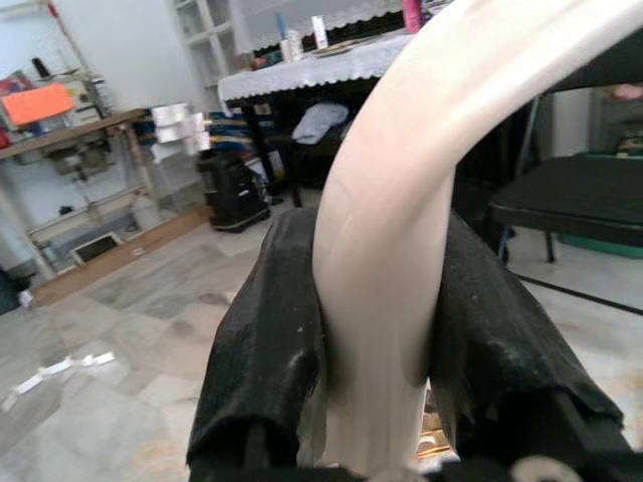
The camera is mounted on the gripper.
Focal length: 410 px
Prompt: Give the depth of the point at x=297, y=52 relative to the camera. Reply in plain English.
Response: That's 164.3 cm.

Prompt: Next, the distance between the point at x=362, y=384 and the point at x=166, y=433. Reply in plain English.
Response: Estimated: 114.1 cm.

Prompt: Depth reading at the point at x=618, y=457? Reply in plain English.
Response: Roughly 6.2 cm.

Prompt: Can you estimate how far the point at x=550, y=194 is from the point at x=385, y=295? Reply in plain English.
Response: About 98.9 cm, straight-line.

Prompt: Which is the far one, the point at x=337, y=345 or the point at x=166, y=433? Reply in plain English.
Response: The farther one is the point at x=166, y=433.

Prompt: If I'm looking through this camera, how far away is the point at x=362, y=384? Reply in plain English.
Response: The point at x=362, y=384 sits about 7.1 cm away.

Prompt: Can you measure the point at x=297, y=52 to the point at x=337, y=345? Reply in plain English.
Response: That's roughly 175.5 cm.

